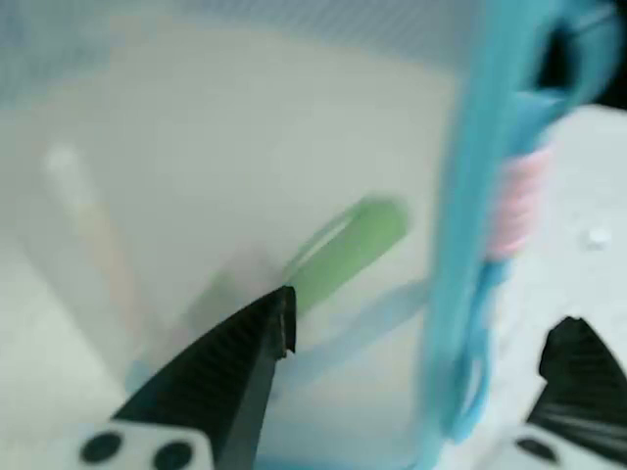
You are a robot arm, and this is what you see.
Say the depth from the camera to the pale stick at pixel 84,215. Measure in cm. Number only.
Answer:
31
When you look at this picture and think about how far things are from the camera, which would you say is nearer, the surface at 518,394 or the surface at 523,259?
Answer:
surface at 518,394
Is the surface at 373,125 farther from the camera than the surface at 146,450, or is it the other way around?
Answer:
surface at 373,125
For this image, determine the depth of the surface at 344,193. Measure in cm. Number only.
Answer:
32
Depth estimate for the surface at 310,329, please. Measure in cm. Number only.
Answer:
24
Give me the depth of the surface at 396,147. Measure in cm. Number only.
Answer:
36
